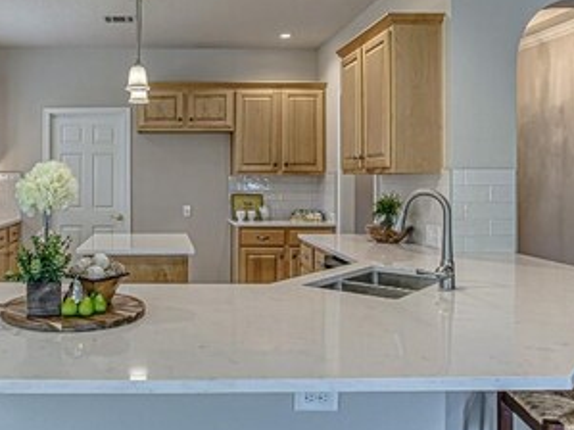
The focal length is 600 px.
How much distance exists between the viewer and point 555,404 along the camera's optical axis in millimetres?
2064

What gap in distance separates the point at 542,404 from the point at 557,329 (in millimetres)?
236

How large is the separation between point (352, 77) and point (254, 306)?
9.52ft

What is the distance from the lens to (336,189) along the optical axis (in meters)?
6.21

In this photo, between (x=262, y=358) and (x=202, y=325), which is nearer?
(x=262, y=358)

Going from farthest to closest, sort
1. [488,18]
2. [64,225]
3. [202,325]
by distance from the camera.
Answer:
[64,225] > [488,18] > [202,325]

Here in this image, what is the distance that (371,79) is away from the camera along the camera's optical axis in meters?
4.20

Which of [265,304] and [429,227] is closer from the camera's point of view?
[265,304]

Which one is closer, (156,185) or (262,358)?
(262,358)

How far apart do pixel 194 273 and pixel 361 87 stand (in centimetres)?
306

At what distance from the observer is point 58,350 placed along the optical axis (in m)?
1.50

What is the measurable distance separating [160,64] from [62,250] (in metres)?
4.96

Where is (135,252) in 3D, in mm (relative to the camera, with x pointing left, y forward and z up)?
(939, 3606, -231)

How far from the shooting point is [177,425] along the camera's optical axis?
1.69 m

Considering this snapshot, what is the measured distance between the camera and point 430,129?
3.91 meters

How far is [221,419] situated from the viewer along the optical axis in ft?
5.65

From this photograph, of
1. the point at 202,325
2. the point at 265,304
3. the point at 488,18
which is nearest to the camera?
the point at 202,325

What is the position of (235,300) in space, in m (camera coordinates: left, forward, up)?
(0.20, 2.20, -0.31)

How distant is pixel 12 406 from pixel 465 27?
10.8 ft

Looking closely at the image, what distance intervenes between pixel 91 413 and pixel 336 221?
188 inches

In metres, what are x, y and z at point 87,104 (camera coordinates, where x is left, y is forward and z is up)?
(2.16, 6.16, 1.20)

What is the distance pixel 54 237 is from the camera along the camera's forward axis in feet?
5.55

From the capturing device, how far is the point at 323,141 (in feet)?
21.2
